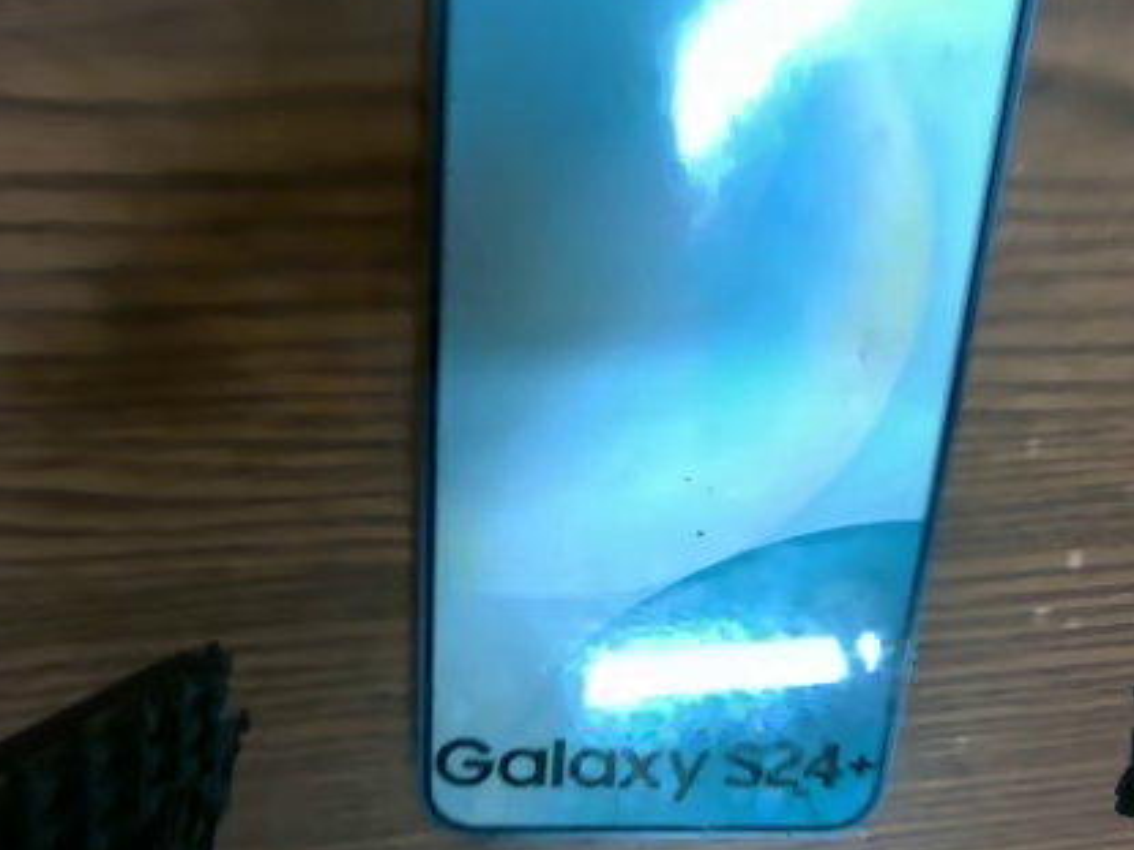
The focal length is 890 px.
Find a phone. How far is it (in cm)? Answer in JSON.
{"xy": [725, 75], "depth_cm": 11.4}
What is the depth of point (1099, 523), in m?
0.147
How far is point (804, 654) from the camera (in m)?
0.139
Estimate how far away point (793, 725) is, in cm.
14.2
